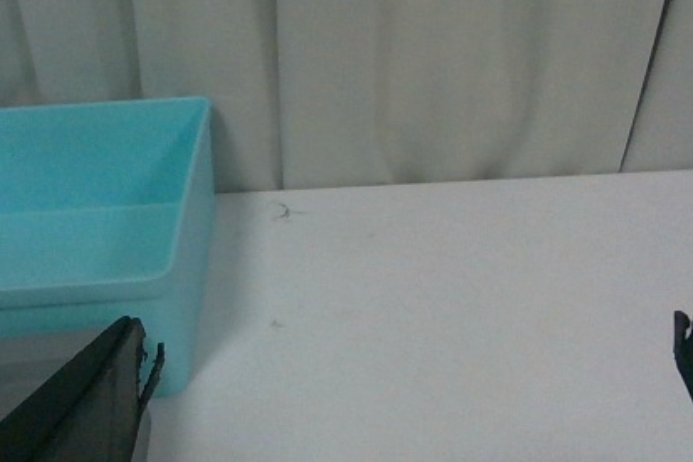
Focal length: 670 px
Sideways distance, fingertips to the square-recess cube @ x=5, y=392? Answer in inches.
left by 7

What's the depth to the square-recess cube @ x=5, y=392? Answer in inches. Just the number.
13

Report the square-recess cube @ x=5, y=392's offset above or below the gripper's aim line in the gripper frame. Answer in inches.
down by 8

